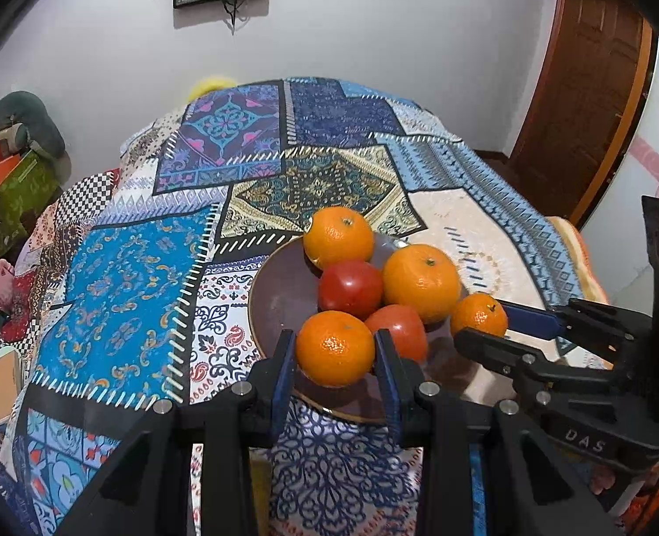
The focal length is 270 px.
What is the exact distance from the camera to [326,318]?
112 mm

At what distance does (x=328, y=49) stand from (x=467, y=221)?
1.20 meters

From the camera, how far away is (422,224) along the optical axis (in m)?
0.31

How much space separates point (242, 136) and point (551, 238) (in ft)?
1.55

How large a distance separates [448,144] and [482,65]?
4.929 feet

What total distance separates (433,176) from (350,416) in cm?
35.5

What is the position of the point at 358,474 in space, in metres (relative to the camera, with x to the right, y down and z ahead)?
(0.017, 0.129, 0.132)

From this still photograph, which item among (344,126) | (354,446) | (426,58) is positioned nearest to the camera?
(354,446)

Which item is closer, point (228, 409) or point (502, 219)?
point (228, 409)

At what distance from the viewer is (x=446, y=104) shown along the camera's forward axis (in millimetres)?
1365

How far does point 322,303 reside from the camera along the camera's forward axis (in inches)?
7.65

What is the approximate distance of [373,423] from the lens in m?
0.14

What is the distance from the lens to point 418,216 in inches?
12.54

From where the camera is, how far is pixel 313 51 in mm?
967

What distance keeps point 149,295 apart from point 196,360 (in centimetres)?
8.8

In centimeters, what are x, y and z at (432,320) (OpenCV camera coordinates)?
(8.0, 4.1, 19.7)

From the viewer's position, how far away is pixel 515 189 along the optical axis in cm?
158.4

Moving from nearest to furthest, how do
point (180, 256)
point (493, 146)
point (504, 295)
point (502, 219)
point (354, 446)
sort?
point (354, 446), point (504, 295), point (180, 256), point (502, 219), point (493, 146)

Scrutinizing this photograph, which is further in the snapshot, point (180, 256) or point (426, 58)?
point (426, 58)

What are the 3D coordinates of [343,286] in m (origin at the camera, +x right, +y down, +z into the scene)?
(0.010, 0.013, 0.189)

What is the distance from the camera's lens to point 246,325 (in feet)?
0.65

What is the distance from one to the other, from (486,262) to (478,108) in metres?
1.82

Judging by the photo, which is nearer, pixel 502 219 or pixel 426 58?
pixel 502 219
